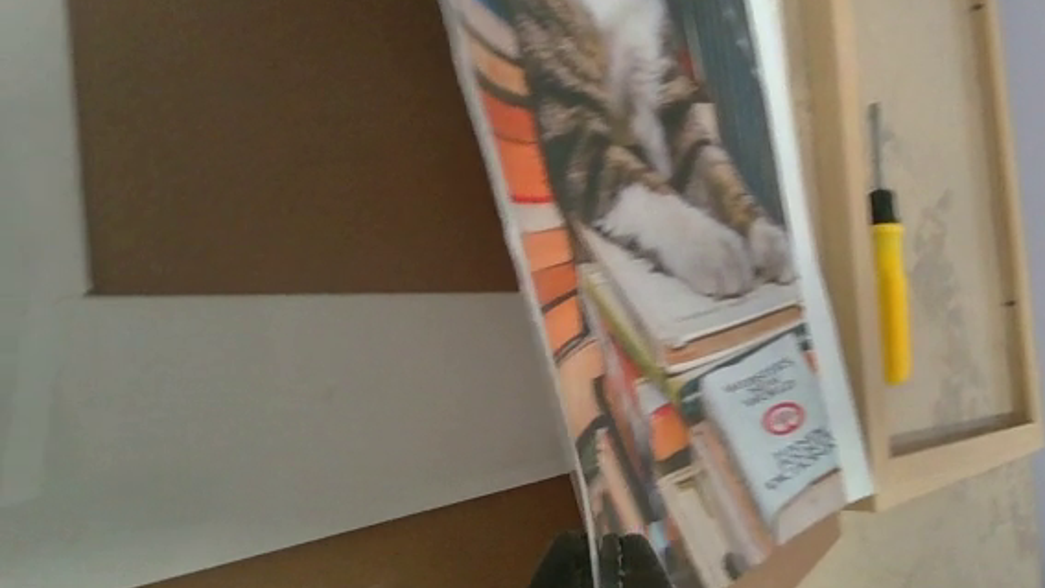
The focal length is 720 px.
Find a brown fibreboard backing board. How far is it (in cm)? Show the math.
Location: (281, 142)
Endpoints: (78, 87), (454, 80)
Size in the image = √((454 − 78)² + (87 − 80)²) = 376 px
Physical size ≈ 8.3 cm
Depth = focal length × physical size / size in the image = 720 × 8.3 / 376 = 15.9 cm
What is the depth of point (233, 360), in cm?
13.8
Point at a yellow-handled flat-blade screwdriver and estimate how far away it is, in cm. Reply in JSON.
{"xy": [887, 225], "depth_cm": 36.3}
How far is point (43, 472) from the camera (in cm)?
11.5
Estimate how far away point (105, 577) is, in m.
0.120
